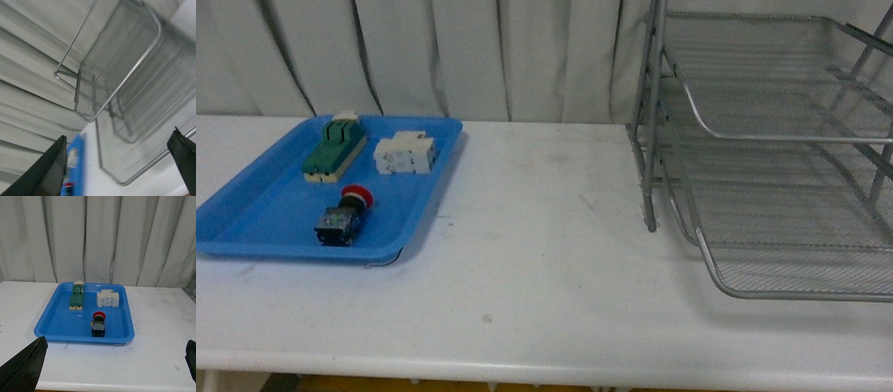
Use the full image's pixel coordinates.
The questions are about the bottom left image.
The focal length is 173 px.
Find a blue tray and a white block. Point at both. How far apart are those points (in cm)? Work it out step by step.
Blue tray: pixel (64, 321), depth ≈ 53.5 cm
White block: pixel (107, 298), depth ≈ 59.2 cm
Offset across the image ≈ 15.6 cm
Depth offset = 59.2 - 53.5 = 5.7 cm
Straight-line distance = √(offset across the image² + depth offset²) = √(15.6² + 5.7²) = 16.6 cm
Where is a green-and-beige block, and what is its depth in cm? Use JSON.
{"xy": [77, 295], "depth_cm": 60.9}
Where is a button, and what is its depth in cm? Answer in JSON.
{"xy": [98, 323], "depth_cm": 47.5}
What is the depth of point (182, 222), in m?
0.58
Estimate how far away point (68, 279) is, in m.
0.74
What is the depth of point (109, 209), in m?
0.57
